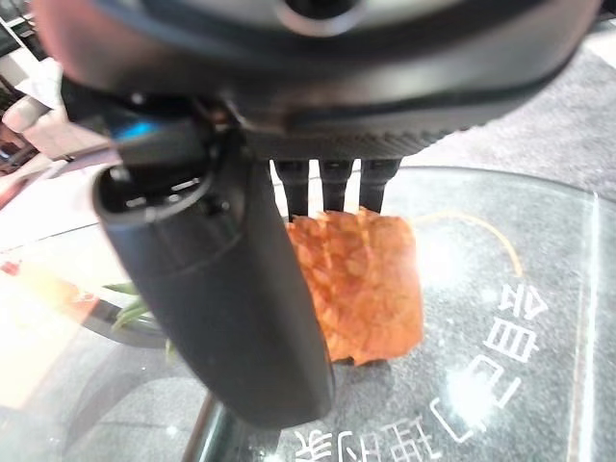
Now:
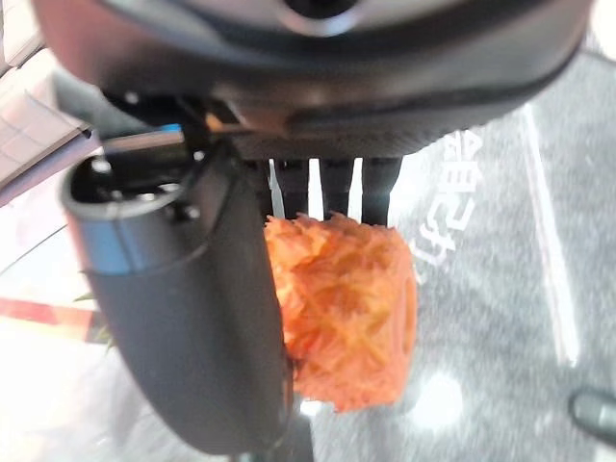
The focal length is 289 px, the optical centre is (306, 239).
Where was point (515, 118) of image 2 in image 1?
[600, 310]
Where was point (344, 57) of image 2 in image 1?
on the gripper
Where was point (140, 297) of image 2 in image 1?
moved
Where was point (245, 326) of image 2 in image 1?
on the gripper
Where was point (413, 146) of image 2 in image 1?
on the gripper
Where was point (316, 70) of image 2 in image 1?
on the gripper
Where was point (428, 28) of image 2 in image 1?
on the gripper
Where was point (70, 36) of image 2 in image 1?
on the gripper
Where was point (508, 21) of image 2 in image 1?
on the gripper
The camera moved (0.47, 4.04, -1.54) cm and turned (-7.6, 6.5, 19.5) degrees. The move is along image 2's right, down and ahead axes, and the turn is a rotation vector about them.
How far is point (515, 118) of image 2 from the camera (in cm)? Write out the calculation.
Match in image 1: (600, 310)
Lens distortion: small
Without the rotation = (600, 310) rotated by (7.6, -6.5, -19.5) degrees = (540, 180)
Disparity in y = 180 - 118 = 62 px
Pixels from centre = 180 - 239 = -59 px
Depth = (focal length × move down - pixels from centre × move ahead) / disparity = (289 × 4.04 - (-59) × (-1.54)) / 62 = (1167.56 - 90.86) / 62 = 1076.7 / 62 = 17.4 cm
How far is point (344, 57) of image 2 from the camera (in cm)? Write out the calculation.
Match in image 1: it moves with the camera, so can't triangulate
Depth ≈ 4.1 cm
